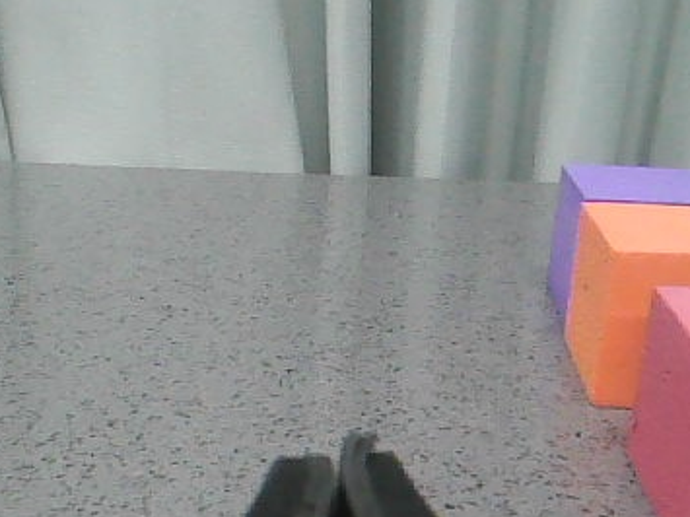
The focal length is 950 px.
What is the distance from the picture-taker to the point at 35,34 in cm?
62.5

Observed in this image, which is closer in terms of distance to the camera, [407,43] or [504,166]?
[407,43]

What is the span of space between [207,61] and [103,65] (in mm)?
68

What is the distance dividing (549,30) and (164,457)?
454mm

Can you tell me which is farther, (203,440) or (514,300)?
(514,300)

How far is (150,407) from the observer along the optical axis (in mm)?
330

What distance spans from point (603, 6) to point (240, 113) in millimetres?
244

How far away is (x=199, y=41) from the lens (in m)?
0.620

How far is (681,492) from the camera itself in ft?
0.843

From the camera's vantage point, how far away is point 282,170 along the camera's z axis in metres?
0.647

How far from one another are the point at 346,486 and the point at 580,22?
22.45 inches

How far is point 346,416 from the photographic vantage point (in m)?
0.328

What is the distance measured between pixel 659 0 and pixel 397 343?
38.6cm

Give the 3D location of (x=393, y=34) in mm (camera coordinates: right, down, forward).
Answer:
(33, -152, 655)

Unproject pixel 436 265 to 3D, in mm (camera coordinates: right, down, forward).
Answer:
(46, 3, 481)

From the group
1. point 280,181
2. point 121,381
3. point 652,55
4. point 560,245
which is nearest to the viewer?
point 121,381

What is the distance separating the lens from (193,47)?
24.45 inches

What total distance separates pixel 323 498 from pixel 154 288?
1.113ft

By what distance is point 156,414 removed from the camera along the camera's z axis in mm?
324

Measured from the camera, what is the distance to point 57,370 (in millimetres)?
353

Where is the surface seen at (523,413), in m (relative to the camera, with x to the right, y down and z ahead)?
(0.063, 0.055, 0.336)

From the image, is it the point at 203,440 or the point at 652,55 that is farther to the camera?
the point at 652,55

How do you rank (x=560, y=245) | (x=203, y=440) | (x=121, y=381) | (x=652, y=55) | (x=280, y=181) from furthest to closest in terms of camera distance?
(x=652, y=55), (x=280, y=181), (x=560, y=245), (x=121, y=381), (x=203, y=440)
